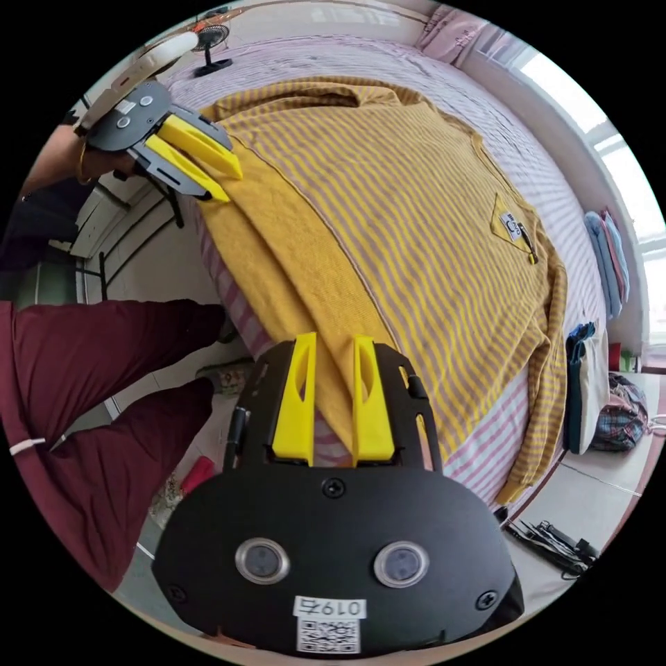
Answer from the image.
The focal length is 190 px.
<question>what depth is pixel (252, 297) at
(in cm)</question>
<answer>18.1</answer>
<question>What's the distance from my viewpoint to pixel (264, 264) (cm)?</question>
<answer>18.0</answer>
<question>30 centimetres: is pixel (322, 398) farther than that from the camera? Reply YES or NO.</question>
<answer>NO</answer>
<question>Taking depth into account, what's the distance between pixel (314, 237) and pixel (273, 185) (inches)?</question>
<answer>3.5</answer>
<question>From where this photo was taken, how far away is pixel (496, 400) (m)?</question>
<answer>0.213</answer>
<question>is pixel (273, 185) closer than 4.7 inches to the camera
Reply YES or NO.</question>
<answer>NO</answer>
